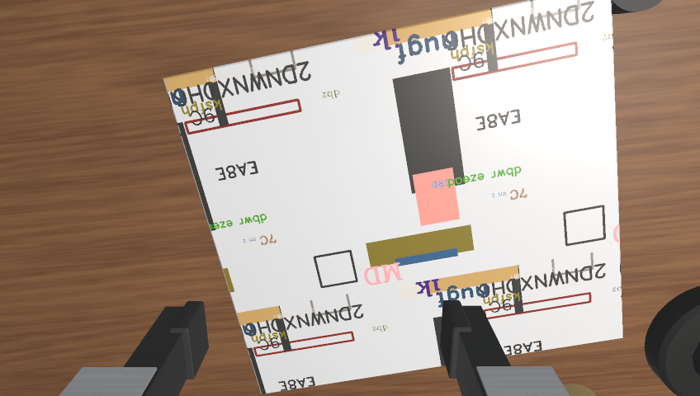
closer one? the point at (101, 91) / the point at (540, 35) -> From the camera's viewpoint, the closer of the point at (101, 91) and the point at (540, 35) is the point at (540, 35).
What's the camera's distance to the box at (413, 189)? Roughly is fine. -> In this image, the depth of the box at (413, 189) is roughly 254 mm.
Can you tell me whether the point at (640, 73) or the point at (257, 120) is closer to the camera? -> Between the point at (640, 73) and the point at (257, 120), the lens is nearest to the point at (257, 120).
